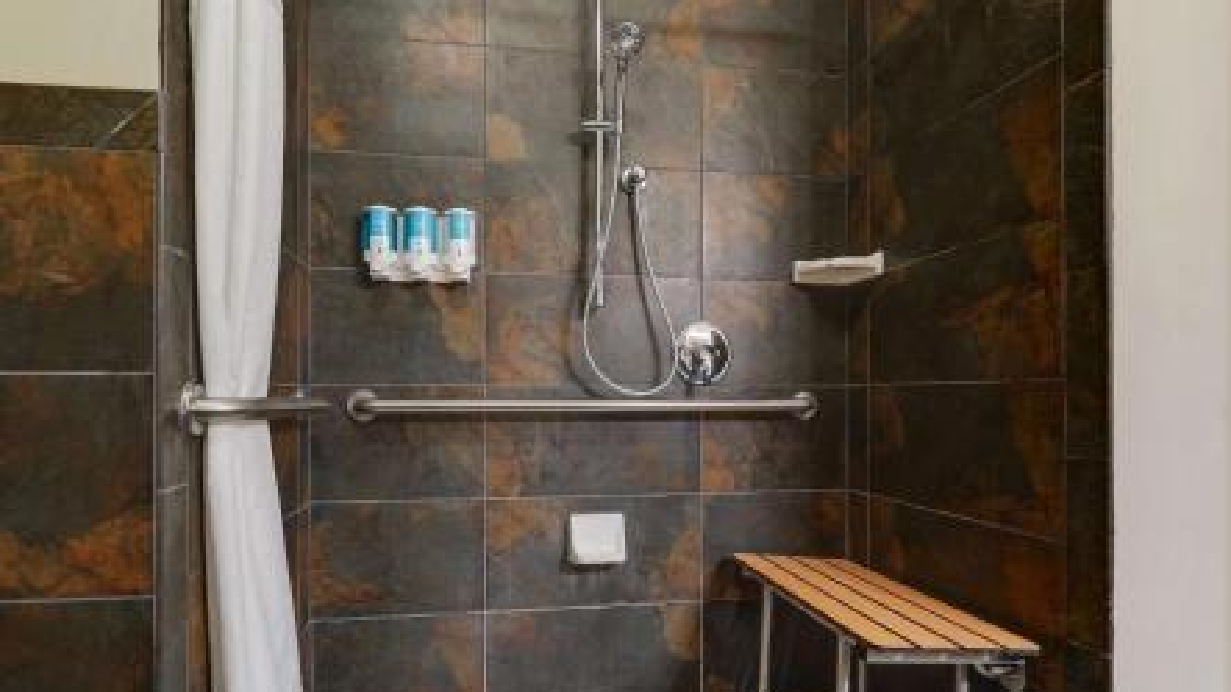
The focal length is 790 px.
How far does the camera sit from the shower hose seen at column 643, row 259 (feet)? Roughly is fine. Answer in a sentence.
The distance from the camera to the shower hose seen at column 643, row 259 is 7 ft.
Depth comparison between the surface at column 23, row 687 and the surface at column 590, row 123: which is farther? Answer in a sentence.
When the surface at column 23, row 687 and the surface at column 590, row 123 are compared by camera distance, the farther is the surface at column 590, row 123.
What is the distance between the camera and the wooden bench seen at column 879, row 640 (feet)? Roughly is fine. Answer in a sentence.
The camera is separated from the wooden bench seen at column 879, row 640 by 5 ft.
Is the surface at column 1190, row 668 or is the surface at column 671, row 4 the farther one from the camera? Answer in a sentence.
Given the surface at column 1190, row 668 and the surface at column 671, row 4, the farther one from the lens is the surface at column 671, row 4.
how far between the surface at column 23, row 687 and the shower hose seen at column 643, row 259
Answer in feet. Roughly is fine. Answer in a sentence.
The surface at column 23, row 687 and the shower hose seen at column 643, row 259 sit about 5 ft from each other.
